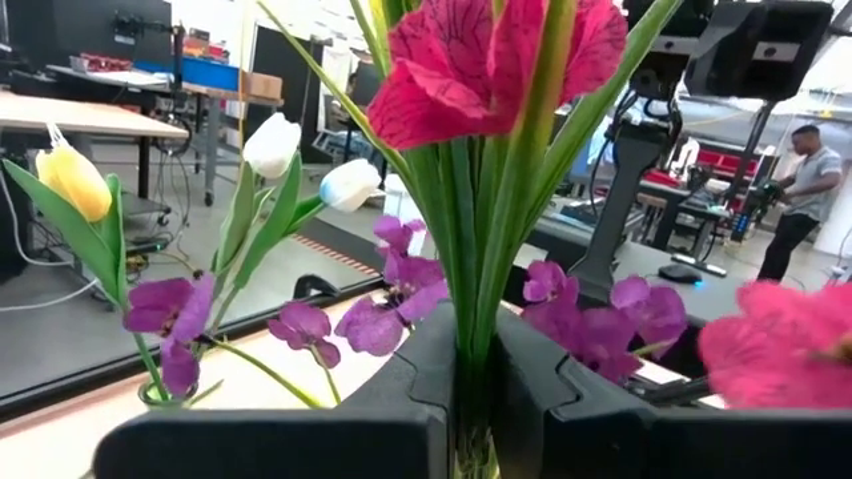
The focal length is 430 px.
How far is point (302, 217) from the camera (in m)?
0.325
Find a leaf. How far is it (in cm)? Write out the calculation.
Location: (280, 218)
Endpoints: (241, 287), (300, 175)
Apparent size = √((300 - 241)² + (287 - 175)²) = 127 px
True size ≈ 9.1 cm
Distance from the camera = focal length · true size / apparent size = 430 · 9.1 / 127 = 30.8 cm
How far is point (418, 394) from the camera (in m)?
0.061
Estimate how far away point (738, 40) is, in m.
0.268
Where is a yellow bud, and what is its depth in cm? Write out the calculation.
Location: (69, 174)
Endpoints: (62, 196), (90, 162)
Apparent size = √((90 - 62)² + (196 - 162)²) = 44 px
True size ≈ 2.5 cm
Distance from the camera = focal length · true size / apparent size = 430 · 2.5 / 44 = 24.4 cm
